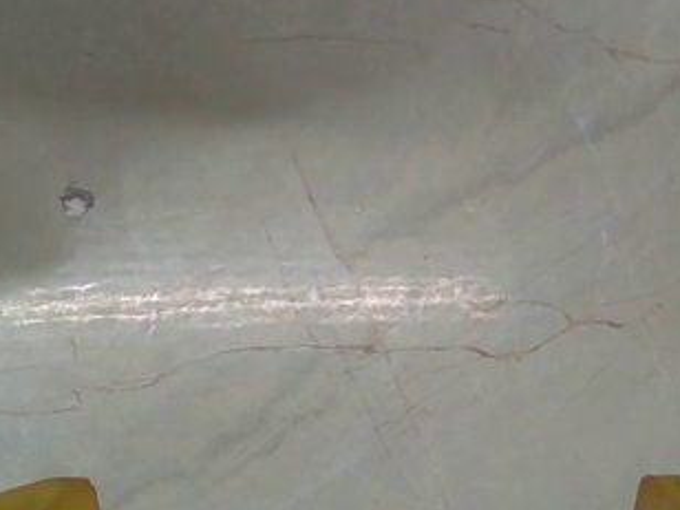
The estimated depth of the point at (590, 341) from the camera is 0.164 meters.
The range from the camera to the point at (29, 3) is 0.107 meters.
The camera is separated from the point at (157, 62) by 0.115 meters.
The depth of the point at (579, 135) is 0.144 meters.
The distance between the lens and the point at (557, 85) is 0.138 meters.
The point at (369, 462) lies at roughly 0.157 meters from the camera.
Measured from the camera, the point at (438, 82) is 0.130 meters away.
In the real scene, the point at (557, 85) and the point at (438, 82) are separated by 0.022 meters, point to point.
